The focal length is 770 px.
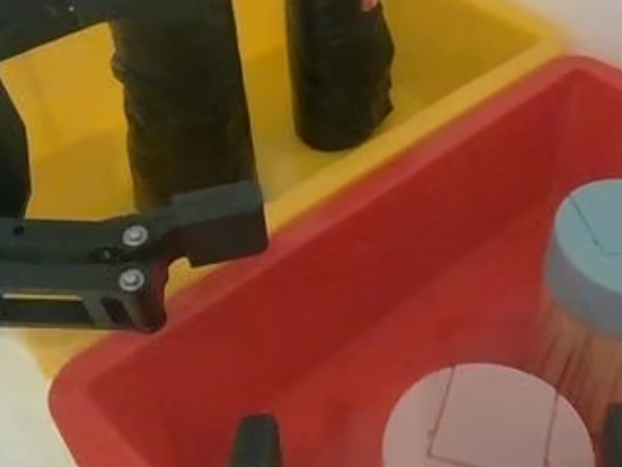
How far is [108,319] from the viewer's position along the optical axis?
16.5 cm

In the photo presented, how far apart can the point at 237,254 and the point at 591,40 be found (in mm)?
216

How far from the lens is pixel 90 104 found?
14.82 inches

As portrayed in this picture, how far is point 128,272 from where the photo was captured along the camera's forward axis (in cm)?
16.0

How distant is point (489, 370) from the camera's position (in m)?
0.185

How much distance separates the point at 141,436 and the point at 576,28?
0.780 ft

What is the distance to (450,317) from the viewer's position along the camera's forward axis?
29.5cm

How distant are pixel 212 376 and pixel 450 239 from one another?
0.109m

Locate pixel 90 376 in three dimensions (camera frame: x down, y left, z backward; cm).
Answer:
(3.8, 5.8, -21.1)

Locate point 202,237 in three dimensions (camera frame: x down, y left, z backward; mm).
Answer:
(1, 23, -167)

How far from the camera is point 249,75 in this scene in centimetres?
40.1

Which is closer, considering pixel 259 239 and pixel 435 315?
pixel 259 239

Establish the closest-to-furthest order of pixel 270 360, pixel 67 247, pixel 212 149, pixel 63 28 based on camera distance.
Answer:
pixel 67 247 → pixel 63 28 → pixel 270 360 → pixel 212 149

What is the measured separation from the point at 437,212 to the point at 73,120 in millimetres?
190

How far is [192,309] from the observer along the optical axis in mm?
225

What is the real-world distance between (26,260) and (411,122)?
153 mm

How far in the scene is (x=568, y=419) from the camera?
0.174m

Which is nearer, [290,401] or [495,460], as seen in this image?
[495,460]

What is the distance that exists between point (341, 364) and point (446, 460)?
0.382ft

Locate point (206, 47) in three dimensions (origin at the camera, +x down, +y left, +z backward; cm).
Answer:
(-6.3, 3.5, -27.1)

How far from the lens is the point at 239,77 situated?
295 mm

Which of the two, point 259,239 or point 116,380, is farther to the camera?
point 116,380

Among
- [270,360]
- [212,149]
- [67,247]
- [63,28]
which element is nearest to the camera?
[67,247]
